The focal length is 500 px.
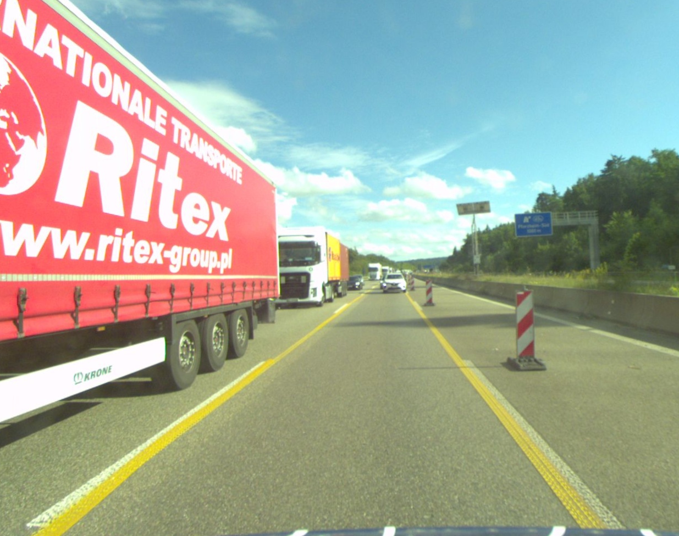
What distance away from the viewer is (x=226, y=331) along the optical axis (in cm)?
938

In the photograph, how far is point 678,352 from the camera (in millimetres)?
8594

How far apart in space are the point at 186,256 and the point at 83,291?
7.89 ft

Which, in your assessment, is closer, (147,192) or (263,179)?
(147,192)

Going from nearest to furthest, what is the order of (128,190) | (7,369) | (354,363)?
(7,369) < (128,190) < (354,363)

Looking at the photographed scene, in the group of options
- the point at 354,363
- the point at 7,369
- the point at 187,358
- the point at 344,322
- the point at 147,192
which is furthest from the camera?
the point at 344,322

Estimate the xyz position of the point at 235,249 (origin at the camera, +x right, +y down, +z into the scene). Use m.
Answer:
(-1.85, -0.34, 9.30)

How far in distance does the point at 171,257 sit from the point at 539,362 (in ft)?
20.0

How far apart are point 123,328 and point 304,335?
8.61 m

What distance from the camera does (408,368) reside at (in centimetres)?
850

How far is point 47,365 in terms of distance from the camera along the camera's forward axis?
208 inches

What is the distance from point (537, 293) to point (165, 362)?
17.7 m

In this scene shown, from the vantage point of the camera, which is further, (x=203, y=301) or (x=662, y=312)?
(x=662, y=312)

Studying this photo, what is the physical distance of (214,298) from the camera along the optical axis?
8197 millimetres

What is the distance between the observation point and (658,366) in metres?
7.55

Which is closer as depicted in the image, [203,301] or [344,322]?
[203,301]

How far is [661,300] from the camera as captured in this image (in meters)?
10.9

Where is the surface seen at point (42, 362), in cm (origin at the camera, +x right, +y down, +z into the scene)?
(-288, 93, 522)

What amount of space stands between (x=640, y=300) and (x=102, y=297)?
11.8 metres

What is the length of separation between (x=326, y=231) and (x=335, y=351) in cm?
1538

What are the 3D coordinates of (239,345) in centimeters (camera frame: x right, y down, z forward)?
(-185, 146, 968)

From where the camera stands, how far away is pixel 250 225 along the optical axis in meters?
10.4

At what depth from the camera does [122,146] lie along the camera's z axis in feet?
18.4
